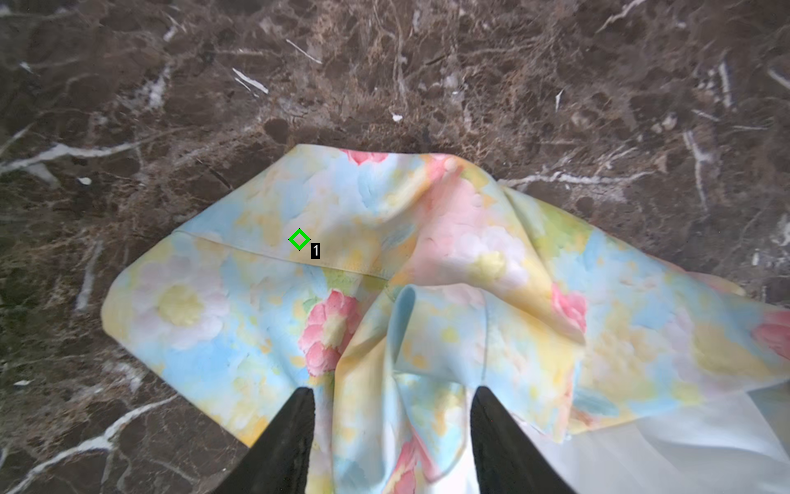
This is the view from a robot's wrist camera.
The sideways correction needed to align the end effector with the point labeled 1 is 55 mm to the left.
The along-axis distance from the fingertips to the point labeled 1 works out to 94 mm.
